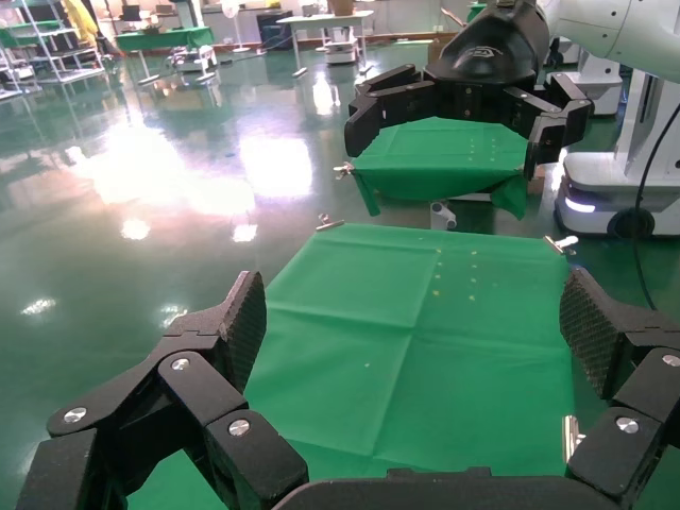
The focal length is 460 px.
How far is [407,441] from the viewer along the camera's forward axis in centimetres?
63.0

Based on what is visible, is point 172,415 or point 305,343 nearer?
point 172,415

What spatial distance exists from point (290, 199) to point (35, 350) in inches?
50.39

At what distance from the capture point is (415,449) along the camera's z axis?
61.8 cm

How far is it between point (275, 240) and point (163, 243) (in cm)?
50.6

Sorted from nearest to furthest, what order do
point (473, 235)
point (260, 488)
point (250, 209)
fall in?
point (260, 488) < point (473, 235) < point (250, 209)

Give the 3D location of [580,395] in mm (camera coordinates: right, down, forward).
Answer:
(383, 224, 697)

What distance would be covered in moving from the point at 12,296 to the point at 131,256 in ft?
1.430

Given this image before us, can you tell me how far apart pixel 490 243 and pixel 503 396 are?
1.464 ft

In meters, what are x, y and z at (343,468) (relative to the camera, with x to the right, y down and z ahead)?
(0.006, 0.280, 0.604)

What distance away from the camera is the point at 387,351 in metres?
0.780

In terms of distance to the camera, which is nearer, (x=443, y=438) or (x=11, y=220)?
(x=443, y=438)

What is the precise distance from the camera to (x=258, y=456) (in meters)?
0.084

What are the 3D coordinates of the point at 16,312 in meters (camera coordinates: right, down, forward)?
(-1.177, 0.213, 1.792)

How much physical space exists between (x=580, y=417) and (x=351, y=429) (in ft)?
1.143

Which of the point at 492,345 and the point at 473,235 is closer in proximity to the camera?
the point at 492,345

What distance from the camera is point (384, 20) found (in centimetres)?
551.3

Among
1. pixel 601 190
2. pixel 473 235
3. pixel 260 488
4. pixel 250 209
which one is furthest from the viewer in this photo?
pixel 250 209

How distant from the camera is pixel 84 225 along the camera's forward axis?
234.3 cm

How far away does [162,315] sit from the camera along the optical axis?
1725mm

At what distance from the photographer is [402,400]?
691 mm

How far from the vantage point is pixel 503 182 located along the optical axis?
50.41 inches

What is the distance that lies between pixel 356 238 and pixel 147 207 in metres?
1.726
